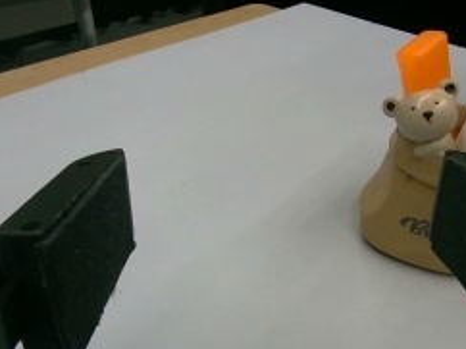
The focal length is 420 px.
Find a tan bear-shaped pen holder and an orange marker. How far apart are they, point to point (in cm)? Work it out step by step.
Tan bear-shaped pen holder: at (397, 195), depth ≈ 22.8 cm
Orange marker: at (424, 60), depth ≈ 20.5 cm
Difference in the image plane ≈ 6.7 cm
Depth difference = 22.8 - 20.5 = 2.3 cm
Total distance = √(difference in the image plane² + depth difference²) = √(6.7² + 2.3²) = 7.1 cm
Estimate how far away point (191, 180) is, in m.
0.30
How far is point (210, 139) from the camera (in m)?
0.35
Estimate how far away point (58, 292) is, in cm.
7.2
